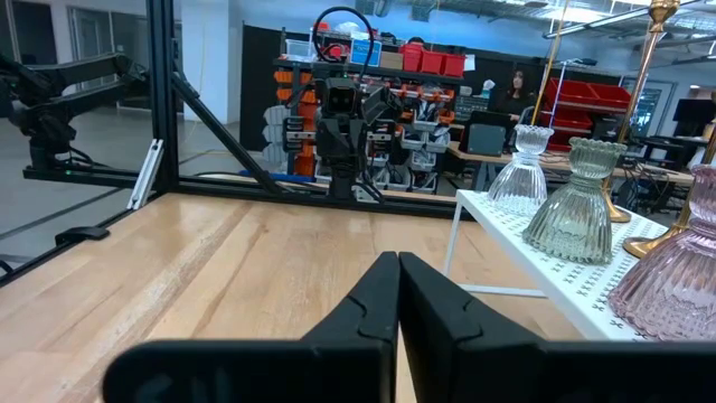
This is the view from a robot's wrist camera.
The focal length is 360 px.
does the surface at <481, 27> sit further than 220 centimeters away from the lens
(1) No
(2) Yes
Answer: 2
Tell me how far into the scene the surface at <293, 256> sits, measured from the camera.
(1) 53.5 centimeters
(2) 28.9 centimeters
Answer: 1
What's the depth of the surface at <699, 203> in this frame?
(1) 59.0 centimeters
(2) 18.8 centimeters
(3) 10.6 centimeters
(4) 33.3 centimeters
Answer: 2
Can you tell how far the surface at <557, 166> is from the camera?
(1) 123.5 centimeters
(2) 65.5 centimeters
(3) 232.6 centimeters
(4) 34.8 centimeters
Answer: 3
